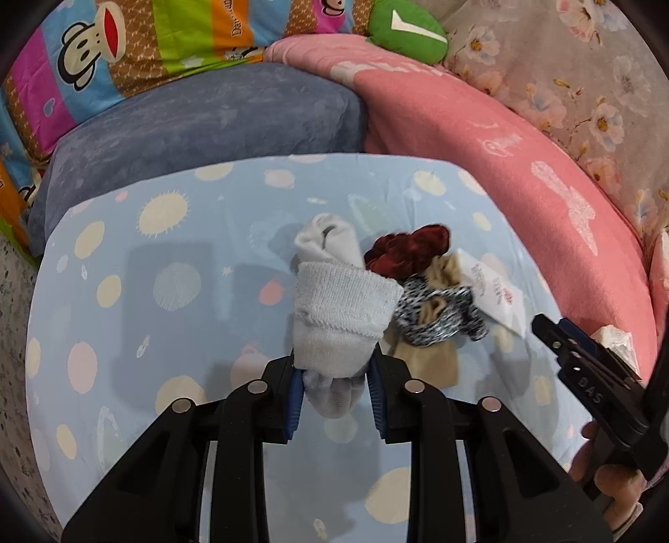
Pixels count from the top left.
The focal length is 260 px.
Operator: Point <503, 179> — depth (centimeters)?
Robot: 36.0 centimeters.
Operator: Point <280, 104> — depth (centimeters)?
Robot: 42.5 centimeters.
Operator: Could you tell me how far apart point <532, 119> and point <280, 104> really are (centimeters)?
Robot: 94.5 centimeters.
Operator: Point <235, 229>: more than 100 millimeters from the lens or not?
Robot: Yes.
